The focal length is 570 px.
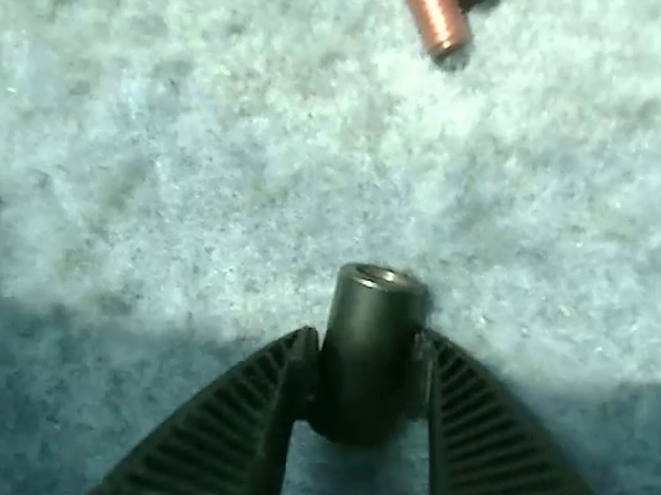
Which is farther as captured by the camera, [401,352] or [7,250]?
[7,250]

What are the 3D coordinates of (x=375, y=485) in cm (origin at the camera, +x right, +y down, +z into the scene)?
(1.0, 5.4, 13.1)

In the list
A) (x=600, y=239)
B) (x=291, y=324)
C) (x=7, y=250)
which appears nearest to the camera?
(x=600, y=239)

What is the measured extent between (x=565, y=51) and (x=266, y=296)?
0.266 feet

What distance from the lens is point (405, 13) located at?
0.12 m

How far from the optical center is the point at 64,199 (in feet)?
0.48

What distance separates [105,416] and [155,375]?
19 mm

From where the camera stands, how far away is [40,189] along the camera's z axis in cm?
14.9

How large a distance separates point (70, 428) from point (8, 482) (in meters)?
0.03

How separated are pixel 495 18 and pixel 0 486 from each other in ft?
0.57

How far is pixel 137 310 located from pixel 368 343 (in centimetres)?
6.3

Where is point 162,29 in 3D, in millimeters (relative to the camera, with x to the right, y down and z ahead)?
(-38, -50, 134)

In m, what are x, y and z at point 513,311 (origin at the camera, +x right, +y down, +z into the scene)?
(0.038, 0.013, 0.116)

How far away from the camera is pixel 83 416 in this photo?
6.01 inches

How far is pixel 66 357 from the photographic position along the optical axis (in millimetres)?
152

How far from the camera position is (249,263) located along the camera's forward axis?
0.13 meters

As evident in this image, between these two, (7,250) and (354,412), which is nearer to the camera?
(354,412)

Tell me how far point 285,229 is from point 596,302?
0.220ft

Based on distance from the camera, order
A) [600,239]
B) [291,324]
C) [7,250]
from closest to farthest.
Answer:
[600,239], [291,324], [7,250]

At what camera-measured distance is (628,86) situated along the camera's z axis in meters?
0.10

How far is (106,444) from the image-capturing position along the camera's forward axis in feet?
0.50

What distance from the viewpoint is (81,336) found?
15.0 centimetres

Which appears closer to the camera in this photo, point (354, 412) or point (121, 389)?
point (354, 412)
